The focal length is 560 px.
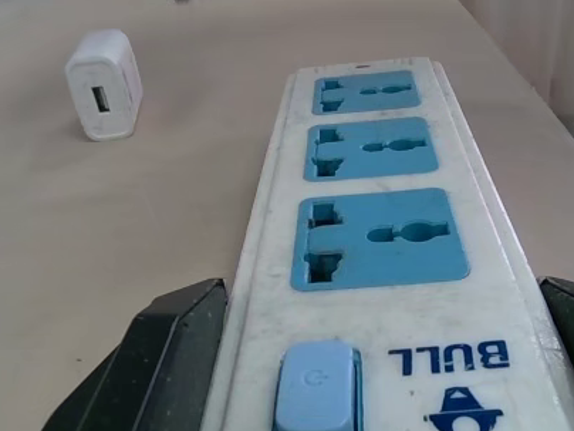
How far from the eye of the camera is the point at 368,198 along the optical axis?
4.96 inches

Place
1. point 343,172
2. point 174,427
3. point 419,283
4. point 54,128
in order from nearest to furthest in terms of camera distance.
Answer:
point 174,427, point 419,283, point 343,172, point 54,128

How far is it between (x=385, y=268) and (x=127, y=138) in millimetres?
181

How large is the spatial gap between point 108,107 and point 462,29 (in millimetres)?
223

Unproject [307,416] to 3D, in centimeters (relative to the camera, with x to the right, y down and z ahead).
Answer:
(0.3, 2.6, 7.1)

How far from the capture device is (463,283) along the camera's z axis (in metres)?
0.093

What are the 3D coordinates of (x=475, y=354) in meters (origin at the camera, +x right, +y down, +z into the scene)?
(0.027, 0.020, 0.079)

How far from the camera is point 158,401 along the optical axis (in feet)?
0.216

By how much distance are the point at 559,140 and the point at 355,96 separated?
0.089m

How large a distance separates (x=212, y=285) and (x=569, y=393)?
59 millimetres

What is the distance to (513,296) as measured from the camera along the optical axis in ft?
0.290

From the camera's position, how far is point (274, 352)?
86 millimetres

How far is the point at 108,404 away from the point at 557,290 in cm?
7.2

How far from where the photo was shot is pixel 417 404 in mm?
73

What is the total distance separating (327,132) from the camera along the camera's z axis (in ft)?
0.538

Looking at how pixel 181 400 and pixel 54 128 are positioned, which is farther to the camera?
pixel 54 128

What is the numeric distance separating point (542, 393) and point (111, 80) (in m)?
0.222

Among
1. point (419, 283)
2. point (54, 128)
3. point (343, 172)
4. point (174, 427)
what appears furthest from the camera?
point (54, 128)

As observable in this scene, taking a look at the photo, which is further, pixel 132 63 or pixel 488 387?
pixel 132 63

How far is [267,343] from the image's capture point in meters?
0.087

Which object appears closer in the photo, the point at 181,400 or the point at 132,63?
the point at 181,400

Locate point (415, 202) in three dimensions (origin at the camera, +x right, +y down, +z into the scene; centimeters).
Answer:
(2.8, -0.3, 12.0)

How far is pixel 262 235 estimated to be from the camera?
4.73 inches
